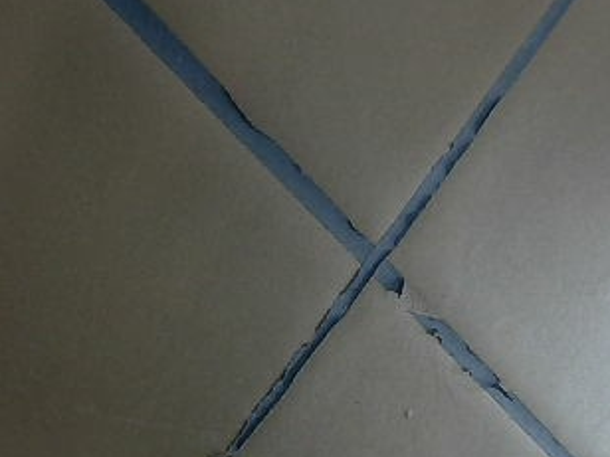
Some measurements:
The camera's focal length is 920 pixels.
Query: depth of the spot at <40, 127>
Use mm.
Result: 304
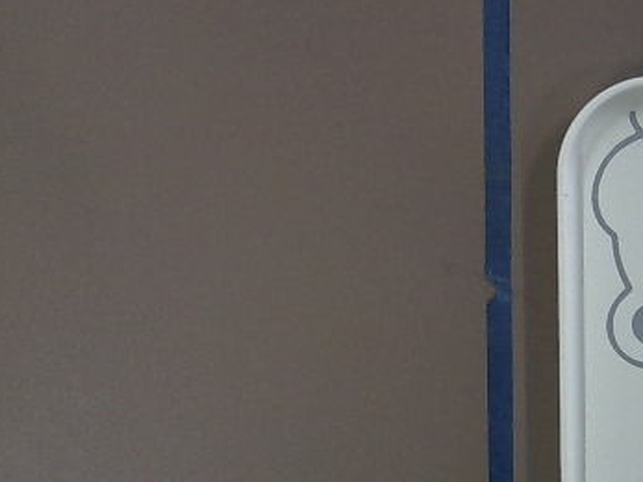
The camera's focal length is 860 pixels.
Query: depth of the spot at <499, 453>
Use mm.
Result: 331
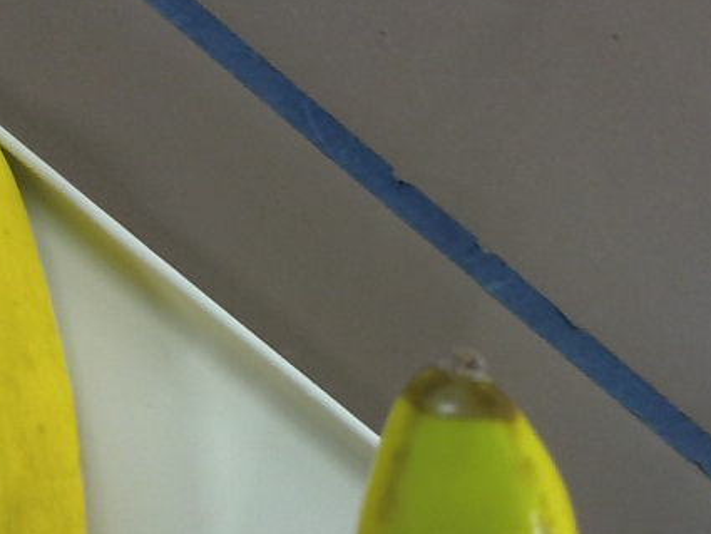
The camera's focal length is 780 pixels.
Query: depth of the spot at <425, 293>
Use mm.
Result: 219
